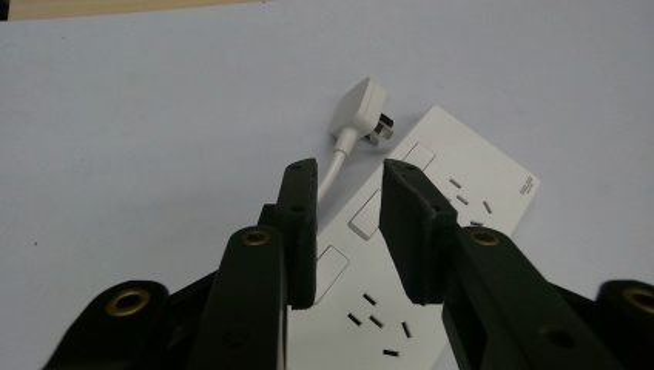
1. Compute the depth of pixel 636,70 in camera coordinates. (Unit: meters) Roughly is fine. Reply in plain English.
The depth is 0.30 m.
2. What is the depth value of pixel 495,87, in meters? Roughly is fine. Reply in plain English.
Roughly 0.27 m.
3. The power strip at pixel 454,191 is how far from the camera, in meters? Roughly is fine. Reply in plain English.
It's roughly 0.20 m from the lens.
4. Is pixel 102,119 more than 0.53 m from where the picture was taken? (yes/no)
no
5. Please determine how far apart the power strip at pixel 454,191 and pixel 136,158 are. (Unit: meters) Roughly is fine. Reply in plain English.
0.20 m
